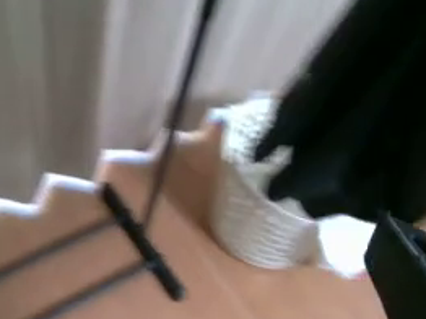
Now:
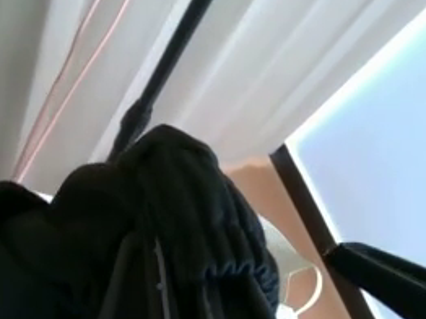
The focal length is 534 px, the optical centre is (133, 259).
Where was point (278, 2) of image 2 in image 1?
out of view
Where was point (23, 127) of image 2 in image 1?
[101, 56]
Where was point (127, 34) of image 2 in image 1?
out of view
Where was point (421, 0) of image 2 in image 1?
out of view
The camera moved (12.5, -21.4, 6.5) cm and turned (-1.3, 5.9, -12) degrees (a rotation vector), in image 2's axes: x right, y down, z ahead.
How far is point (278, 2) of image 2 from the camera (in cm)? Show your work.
Same point in image 1: out of view, so can't triangulate
Depth ≈ 101.9 cm
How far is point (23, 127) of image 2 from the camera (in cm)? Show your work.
Same point in image 1: (101, 56)
Lens distortion: small
Corrected for the turn = (101, 56) rotated by (1.3, -5.9, 12) degrees = (90, 32)
Shift in y = 32 - 127 = -95 px
Pixels from centre = 32 - 259 = -227 px
Depth = (focal length * move down - pixels from centre * move ahead) / shift = (534 * (-21.4) - (-227) * 6.5) / (-95) = (-11427.6 - (-1475.5)) / (-95) = -9952.1 / (-95) = 104.8 cm
